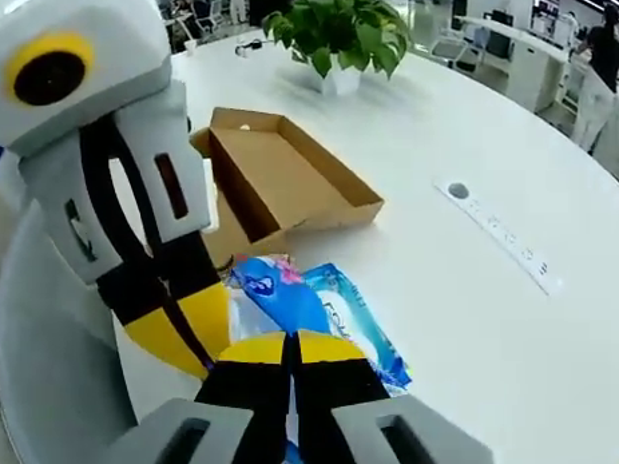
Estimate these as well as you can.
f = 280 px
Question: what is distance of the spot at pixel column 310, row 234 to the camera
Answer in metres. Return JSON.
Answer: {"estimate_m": 0.414}

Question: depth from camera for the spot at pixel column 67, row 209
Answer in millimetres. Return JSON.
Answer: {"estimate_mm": 80}

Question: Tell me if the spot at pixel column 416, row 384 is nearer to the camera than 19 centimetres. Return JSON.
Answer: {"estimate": false}

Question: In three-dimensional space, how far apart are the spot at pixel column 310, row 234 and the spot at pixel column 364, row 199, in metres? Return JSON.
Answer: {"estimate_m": 0.094}

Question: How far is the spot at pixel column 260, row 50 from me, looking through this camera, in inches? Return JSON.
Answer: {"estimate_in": 42.5}

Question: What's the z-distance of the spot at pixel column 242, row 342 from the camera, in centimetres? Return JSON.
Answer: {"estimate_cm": 9.9}

